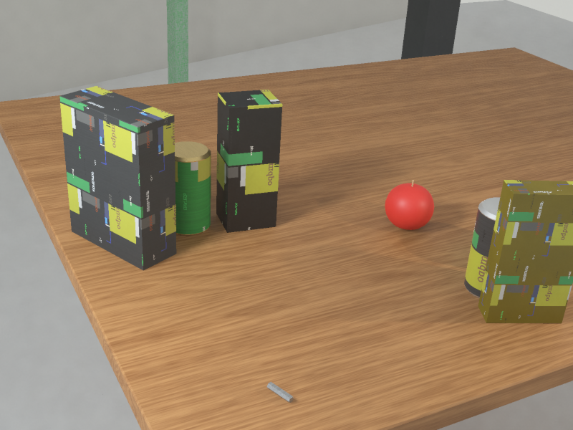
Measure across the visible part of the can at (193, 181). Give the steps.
Actual size ≈ 13.2 cm
Edge pixels: (193, 142), (193, 235)
Apparent size = 235 − 142 = 93 px
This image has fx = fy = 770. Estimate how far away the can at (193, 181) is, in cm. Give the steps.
Distance = focal length × actual size ÷ apparent size = 770 × 13.2 ÷ 93 = 109.3 cm
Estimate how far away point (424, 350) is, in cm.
90.0
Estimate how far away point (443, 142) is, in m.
1.472
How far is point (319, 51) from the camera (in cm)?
507.9
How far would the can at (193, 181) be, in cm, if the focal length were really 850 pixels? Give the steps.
Distance = focal length × actual size ÷ apparent size = 850 × 13.2 ÷ 93 = 120.6 cm
